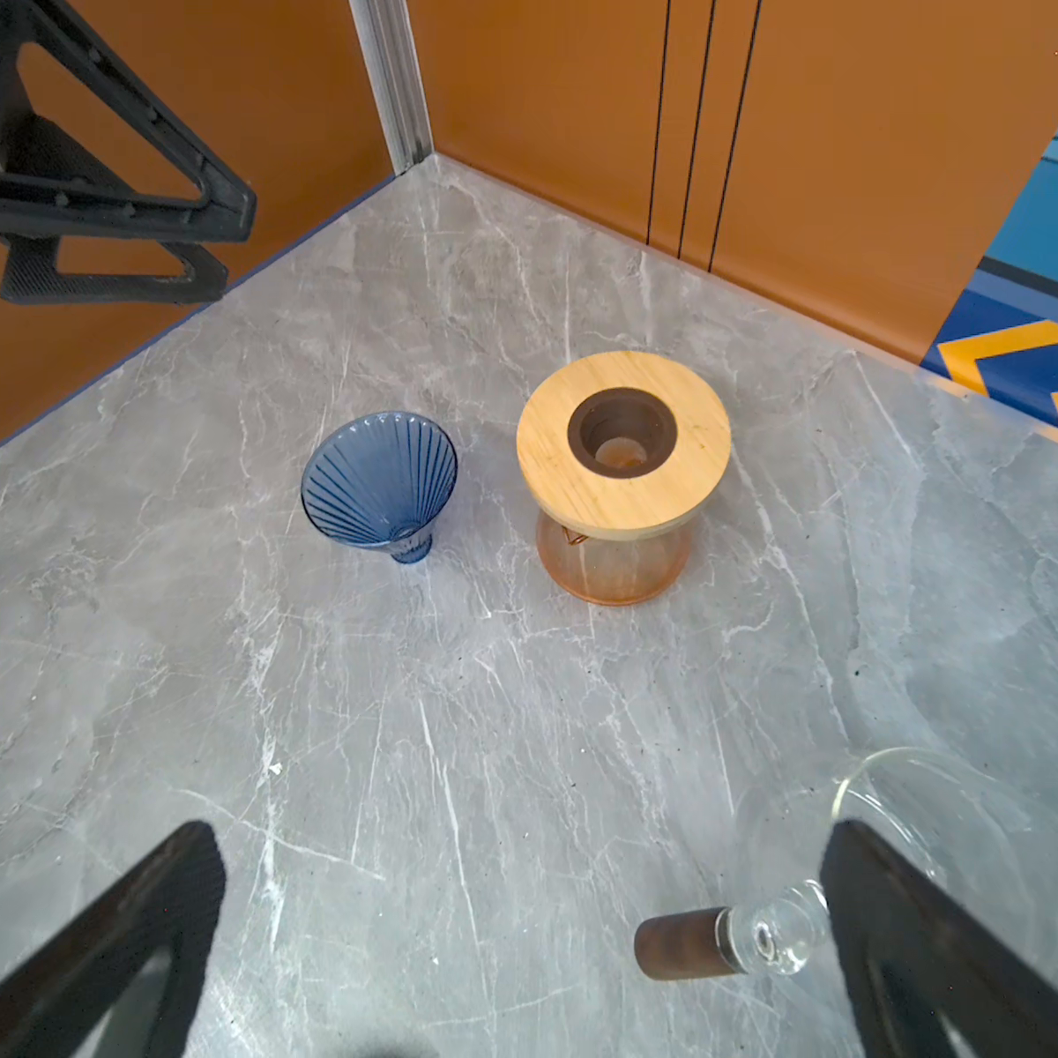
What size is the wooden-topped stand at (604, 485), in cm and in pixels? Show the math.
Physical span ~ 15.0 cm
Endpoints: (562, 586), (659, 356)
Apparent span = sqrt((659 - 562)**2 + (586 - 356)**2) = 250 px
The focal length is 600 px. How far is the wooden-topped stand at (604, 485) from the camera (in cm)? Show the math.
Distance from the camera = focal length * physical span / apparent span = 600 * 15.0 / 250 = 36.0 cm
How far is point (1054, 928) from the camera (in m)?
0.29
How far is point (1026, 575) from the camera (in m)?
0.38
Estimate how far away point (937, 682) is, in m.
0.35
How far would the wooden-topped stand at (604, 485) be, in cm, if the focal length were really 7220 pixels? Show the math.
Distance from the camera = focal length * physical span / apparent span = 7220 * 15.0 / 250 = 433.2 cm
